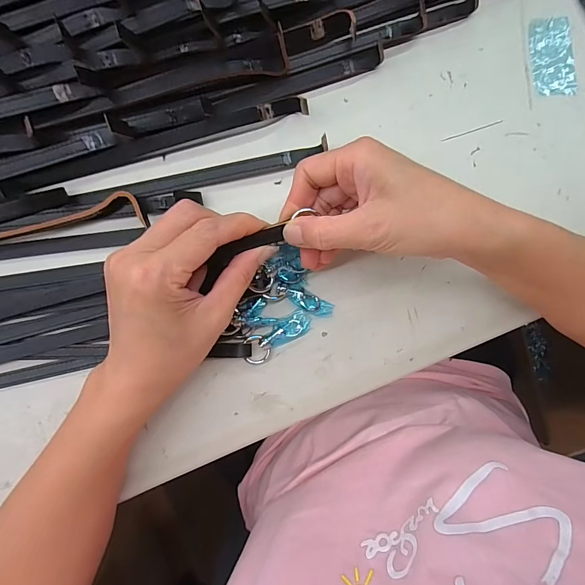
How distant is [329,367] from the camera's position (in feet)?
0.97

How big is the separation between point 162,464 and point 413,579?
0.20 meters

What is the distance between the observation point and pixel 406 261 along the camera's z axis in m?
0.29

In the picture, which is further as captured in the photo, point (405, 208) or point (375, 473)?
point (375, 473)

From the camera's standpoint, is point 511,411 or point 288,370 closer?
point 288,370

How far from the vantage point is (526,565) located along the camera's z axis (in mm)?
181

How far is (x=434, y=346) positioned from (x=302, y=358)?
10.9cm

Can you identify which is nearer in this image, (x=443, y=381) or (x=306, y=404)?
(x=306, y=404)

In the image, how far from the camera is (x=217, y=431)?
30.1 cm

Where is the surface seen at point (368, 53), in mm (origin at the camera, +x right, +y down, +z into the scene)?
(62, -185, 292)

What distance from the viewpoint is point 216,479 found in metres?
0.70

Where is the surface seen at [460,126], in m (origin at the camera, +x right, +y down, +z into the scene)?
(0.141, -0.136, 0.297)

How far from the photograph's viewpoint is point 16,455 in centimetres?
30.4

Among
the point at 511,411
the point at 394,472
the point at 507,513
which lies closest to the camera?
the point at 507,513

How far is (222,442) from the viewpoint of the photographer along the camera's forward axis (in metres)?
0.30

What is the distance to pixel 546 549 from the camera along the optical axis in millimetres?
182

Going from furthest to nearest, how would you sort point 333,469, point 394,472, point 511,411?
point 511,411
point 333,469
point 394,472

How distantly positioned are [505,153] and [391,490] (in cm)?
28.6

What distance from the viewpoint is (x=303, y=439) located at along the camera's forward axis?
0.38 meters

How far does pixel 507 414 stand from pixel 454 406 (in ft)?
0.25

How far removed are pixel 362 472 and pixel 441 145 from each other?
27.8 cm

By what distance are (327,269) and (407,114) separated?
143 mm

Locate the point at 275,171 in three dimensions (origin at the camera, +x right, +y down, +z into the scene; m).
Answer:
(-0.010, -0.093, 0.299)
